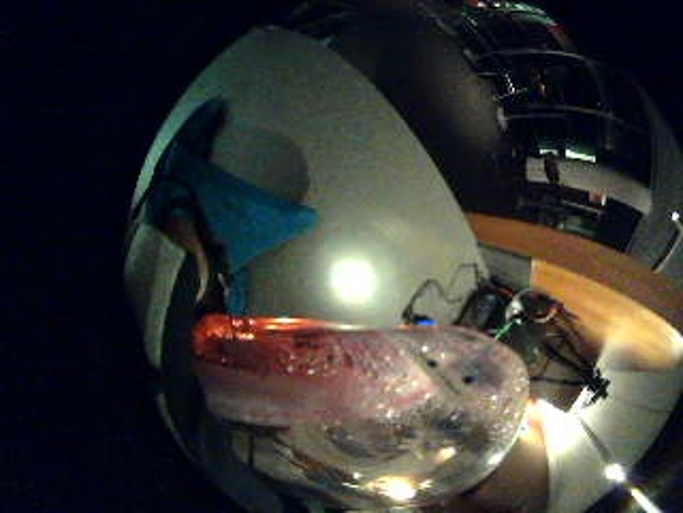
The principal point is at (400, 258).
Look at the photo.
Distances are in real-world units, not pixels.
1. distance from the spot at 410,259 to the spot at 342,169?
about 22.9 cm
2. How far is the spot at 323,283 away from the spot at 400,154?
about 28.0 cm
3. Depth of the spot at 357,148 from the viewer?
about 25.6 cm
